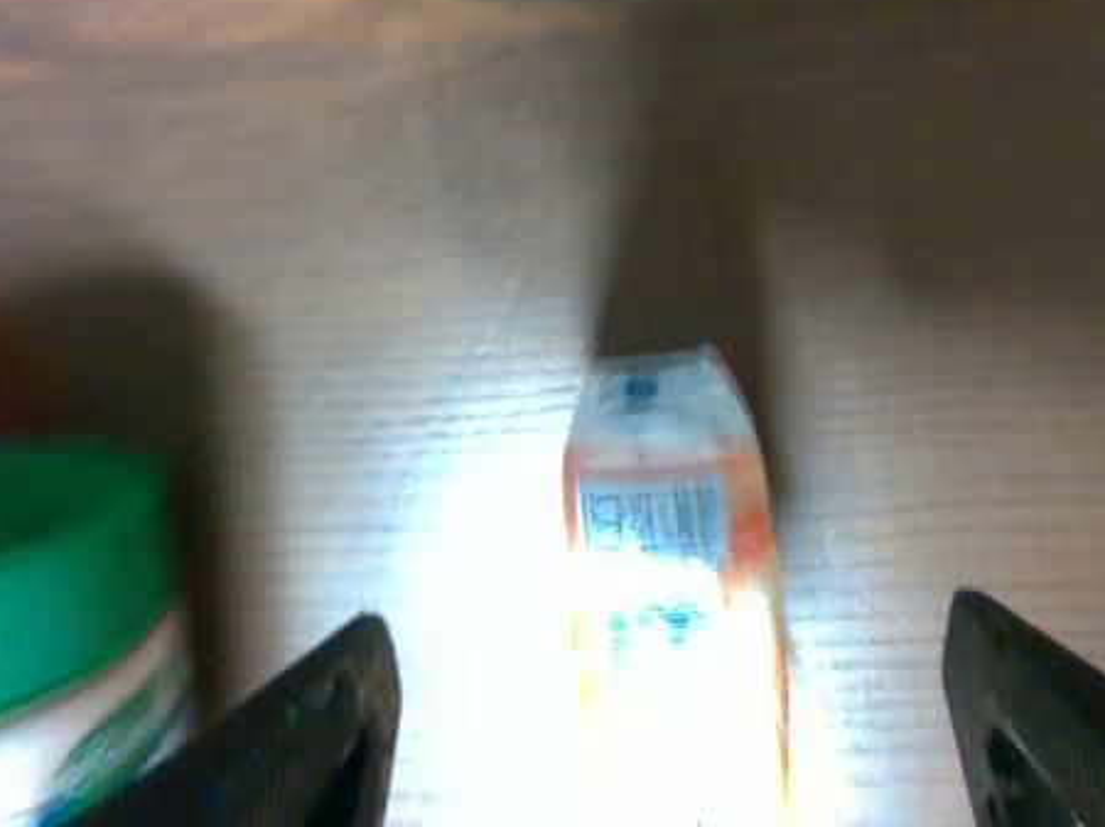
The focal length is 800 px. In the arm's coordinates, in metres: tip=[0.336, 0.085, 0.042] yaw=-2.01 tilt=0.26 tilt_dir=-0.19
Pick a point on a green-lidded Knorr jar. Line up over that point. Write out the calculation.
Green-lidded Knorr jar: pixel (28, 622)
Going straight down, the gripper lands at: (654, 638)
Offset right in the image ~ -0.092 m
Offset up in the image ~ -0.004 m
Image right, in the arm's axes = (cos(yaw), sin(yaw)) = (cos(-2.01), sin(-2.01)) = (-0.425, -0.905)
Image up, in the arm's axes = (-sin(yaw), cos(yaw)) = (0.905, -0.425)
Move = offset right * image right + offset up * image up = -0.092 * (-0.425, -0.905) + (-0.004) * (0.905, -0.425) = (0.035, 0.085) m
Target = tip + move = (0.336, 0.085) + (0.035, 0.085) = (0.371, 0.170) m
Length of the move = sqrt(0.035**2 + 0.085**2) = 0.092 m
Already lined up (within 0.02 m)? 0.092 >= 0.02, so no
